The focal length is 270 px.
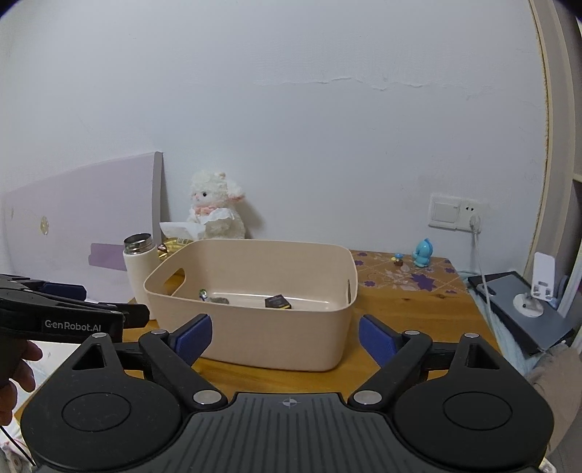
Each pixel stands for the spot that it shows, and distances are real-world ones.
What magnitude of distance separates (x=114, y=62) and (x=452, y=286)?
1.229 metres

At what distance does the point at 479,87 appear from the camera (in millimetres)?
467

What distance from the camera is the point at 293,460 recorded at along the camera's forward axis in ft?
0.130

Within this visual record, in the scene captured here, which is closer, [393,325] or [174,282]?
[393,325]

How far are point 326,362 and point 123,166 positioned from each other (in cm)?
81.6

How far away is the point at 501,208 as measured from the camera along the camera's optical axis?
0.578 metres

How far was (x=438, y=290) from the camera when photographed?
52.3 centimetres

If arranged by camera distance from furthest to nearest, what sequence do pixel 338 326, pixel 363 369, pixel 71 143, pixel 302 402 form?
pixel 71 143 → pixel 363 369 → pixel 338 326 → pixel 302 402

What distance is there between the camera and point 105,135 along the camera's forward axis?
736mm

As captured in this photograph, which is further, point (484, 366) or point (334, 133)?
point (334, 133)

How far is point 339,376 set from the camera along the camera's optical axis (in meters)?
0.339

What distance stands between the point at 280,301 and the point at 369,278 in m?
0.239

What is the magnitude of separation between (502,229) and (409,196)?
31.6 cm

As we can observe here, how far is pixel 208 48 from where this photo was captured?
57.0 centimetres

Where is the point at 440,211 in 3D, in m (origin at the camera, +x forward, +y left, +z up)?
(0.628, -0.403, 0.120)

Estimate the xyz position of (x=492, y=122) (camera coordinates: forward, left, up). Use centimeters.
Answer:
(49.5, -53.9, 35.4)

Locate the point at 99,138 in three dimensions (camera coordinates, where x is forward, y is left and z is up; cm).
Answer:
(74.5, 68.2, 43.3)

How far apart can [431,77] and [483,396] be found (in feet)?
2.379

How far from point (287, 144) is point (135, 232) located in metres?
0.527

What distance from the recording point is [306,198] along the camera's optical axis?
2.297ft

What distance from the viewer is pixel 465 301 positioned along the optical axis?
1.567 feet

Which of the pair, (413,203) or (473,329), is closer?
(473,329)

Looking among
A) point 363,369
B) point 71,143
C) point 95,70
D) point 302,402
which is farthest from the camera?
point 71,143
